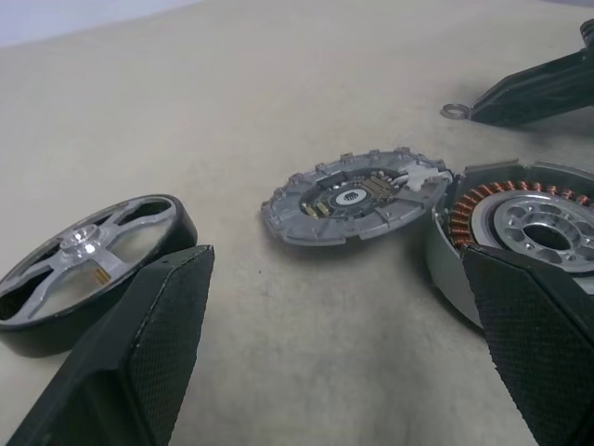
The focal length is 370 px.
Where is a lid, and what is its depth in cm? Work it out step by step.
Location: (369, 194)
Edges: (270, 230), (443, 163)
Apparent size = sqrt((443 - 270)**2 + (230 - 163)**2) = 186 px
Actual size ~ 8.6 cm
Distance from the camera = focal length * actual size / apparent size = 370 * 8.6 / 186 = 17.1 cm
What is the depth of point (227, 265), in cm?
17.4
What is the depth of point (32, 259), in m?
0.16
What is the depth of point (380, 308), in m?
0.15
